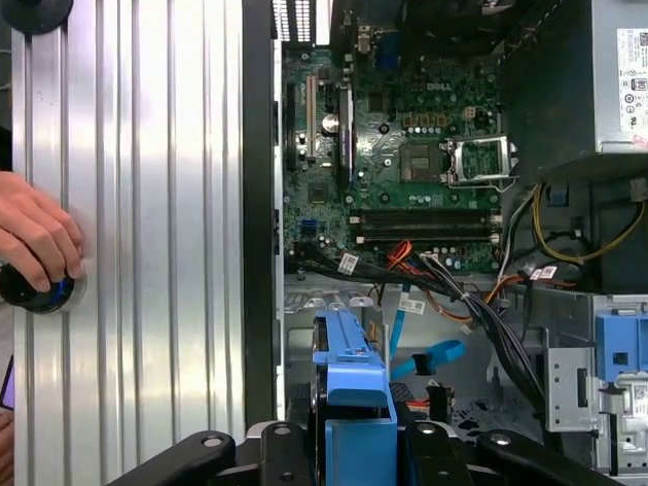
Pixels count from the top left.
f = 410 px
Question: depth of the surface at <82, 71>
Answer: 45.2 cm

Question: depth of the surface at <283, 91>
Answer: 43.7 cm

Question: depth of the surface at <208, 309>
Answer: 45.3 cm

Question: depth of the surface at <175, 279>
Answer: 45.1 cm

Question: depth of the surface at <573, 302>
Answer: 31.8 cm

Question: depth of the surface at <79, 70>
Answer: 45.2 cm

